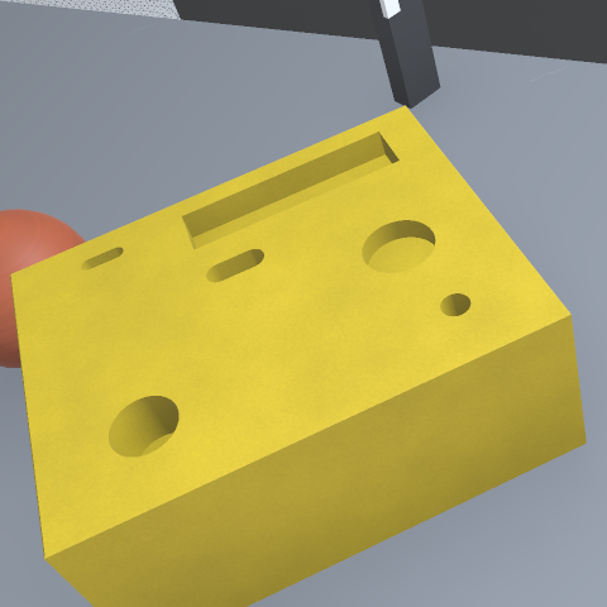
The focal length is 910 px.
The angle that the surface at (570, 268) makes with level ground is 0 degrees.
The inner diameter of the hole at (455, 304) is 0.8 centimetres.
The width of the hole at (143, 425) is 1.9 centimetres.
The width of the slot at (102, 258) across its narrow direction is 0.5 centimetres.
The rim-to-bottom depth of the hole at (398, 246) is 0.7 centimetres.
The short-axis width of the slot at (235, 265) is 0.8 centimetres.
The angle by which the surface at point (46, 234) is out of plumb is 42 degrees.
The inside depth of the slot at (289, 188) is 0.9 centimetres.
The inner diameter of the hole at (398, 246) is 2.1 centimetres.
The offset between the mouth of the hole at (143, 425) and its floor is 1.7 centimetres.
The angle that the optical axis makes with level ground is 43 degrees.
